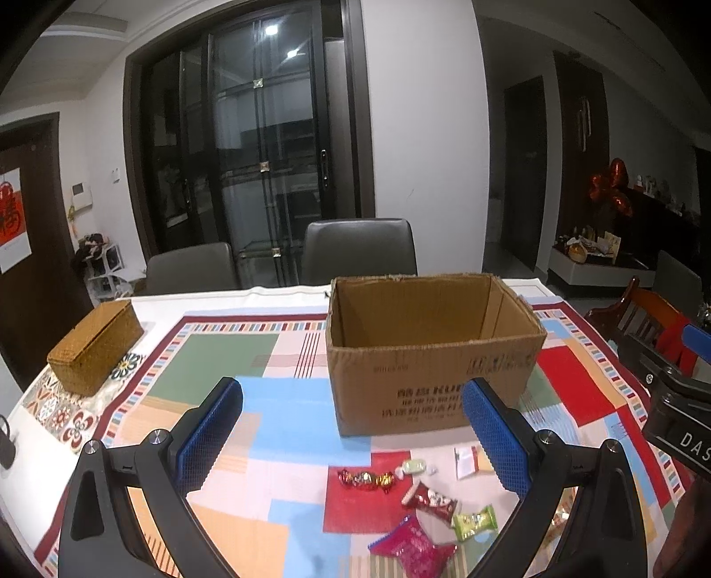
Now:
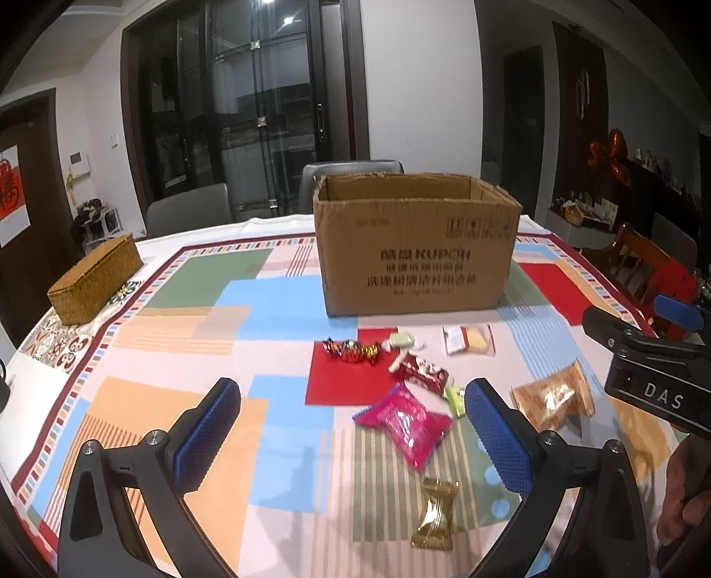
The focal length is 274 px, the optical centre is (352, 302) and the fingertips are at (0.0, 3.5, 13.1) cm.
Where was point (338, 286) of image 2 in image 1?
[352, 417]
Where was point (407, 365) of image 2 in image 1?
[419, 498]
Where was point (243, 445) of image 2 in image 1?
[268, 566]
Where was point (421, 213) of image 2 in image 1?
[442, 357]
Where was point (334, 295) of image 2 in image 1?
[348, 422]
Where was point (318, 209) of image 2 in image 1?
[332, 354]
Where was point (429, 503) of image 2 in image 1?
out of view
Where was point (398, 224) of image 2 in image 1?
[418, 368]
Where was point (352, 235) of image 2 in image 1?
[368, 379]
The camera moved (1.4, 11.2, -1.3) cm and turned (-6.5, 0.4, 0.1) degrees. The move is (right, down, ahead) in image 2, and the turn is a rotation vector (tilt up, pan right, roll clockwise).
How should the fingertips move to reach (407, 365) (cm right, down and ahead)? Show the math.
In image 1: (419, 498)
Lens distortion: too large to triangulate
Estimated depth ≈ 25.1 cm
Right of the camera ≈ 5.2 cm
Down from the camera ≈ 6.0 cm
Offset = (right, down, depth) − fingertips = (5.2, 6.0, 25.1) − (0.0, 3.5, 13.1) = (5.2, 2.5, 12.0) cm
Between the fingers? no
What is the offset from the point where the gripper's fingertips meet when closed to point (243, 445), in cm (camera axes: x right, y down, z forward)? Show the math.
In image 1: (268, 566)
Lens distortion: too large to triangulate
Estimated depth ≈ 20.4 cm
Right of the camera ≈ -9.6 cm
Down from the camera ≈ 12.6 cm
Offset = (right, down, depth) − fingertips = (-9.6, 12.6, 20.4) − (0.0, 3.5, 13.1) = (-9.6, 9.1, 7.3) cm
Between the fingers? no
